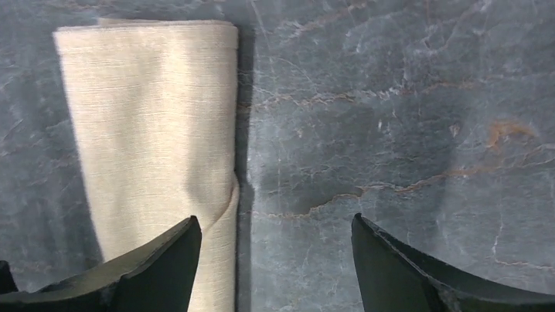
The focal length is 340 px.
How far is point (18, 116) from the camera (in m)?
0.22
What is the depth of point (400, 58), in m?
0.15
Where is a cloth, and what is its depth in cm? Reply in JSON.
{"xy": [149, 71], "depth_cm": 15.7}
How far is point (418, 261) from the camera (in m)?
0.09
